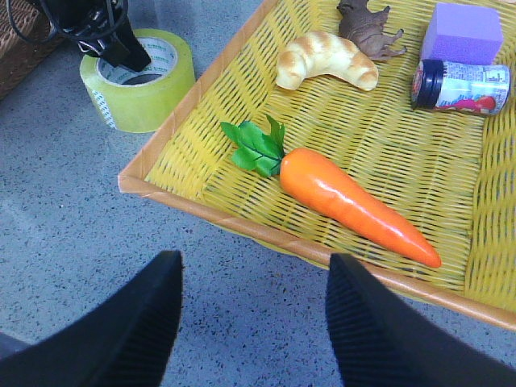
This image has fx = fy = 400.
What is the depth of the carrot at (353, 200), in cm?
30.7
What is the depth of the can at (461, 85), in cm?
37.4
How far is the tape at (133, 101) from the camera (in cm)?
38.9
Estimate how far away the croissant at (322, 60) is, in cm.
42.6
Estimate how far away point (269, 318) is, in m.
0.289
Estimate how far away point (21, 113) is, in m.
0.414
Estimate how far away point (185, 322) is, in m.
0.289
